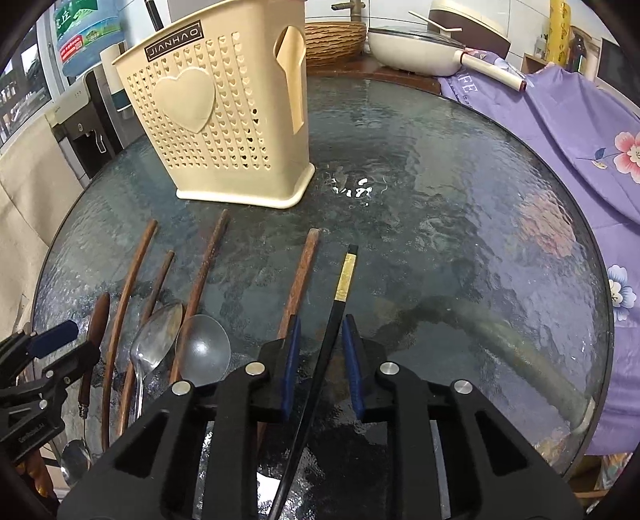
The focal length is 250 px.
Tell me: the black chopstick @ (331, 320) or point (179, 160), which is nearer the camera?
black chopstick @ (331, 320)
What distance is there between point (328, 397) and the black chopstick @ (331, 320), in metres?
0.043
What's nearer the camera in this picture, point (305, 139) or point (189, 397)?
point (189, 397)
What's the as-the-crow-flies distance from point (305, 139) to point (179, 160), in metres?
0.110
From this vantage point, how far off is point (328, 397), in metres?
0.111
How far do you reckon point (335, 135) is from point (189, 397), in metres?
0.283
